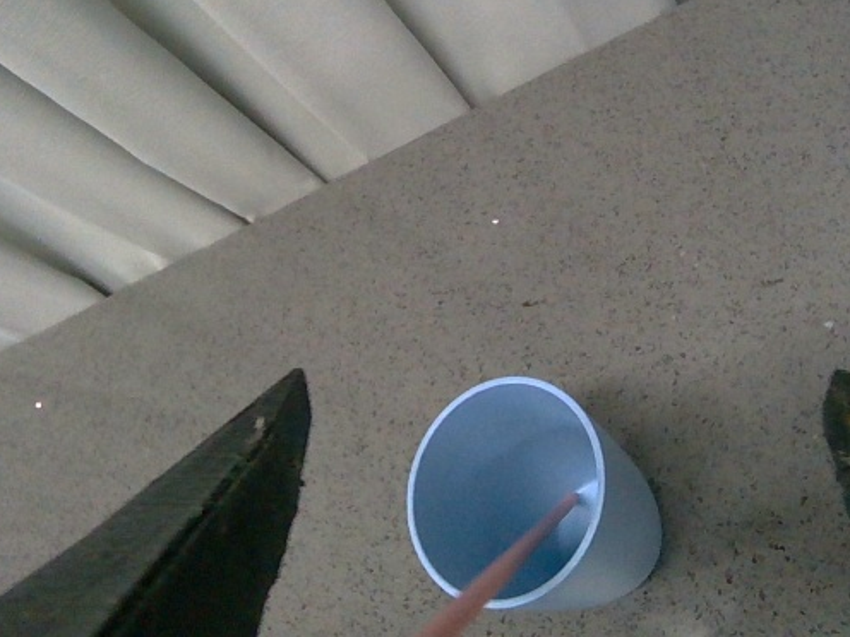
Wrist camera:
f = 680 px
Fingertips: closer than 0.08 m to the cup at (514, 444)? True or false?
false

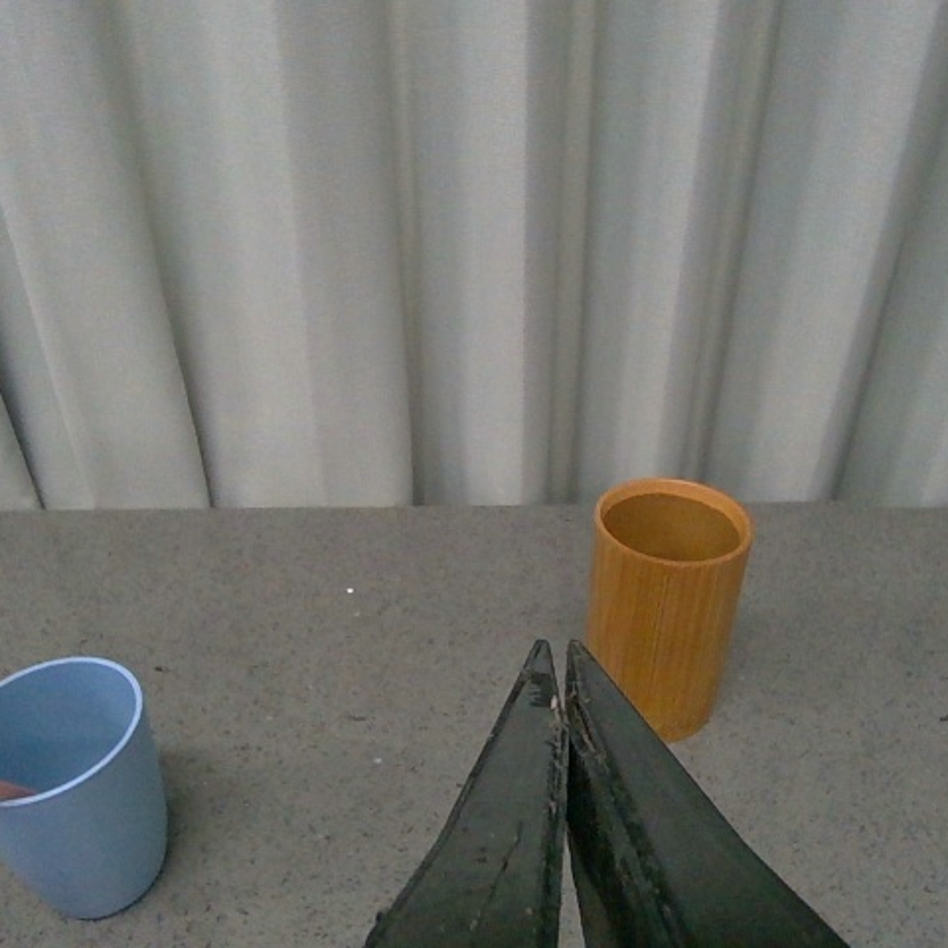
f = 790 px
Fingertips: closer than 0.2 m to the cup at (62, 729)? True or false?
false

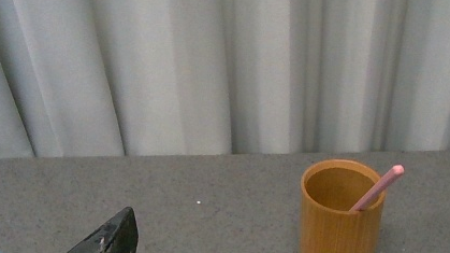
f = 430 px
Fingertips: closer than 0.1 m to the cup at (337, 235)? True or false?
false

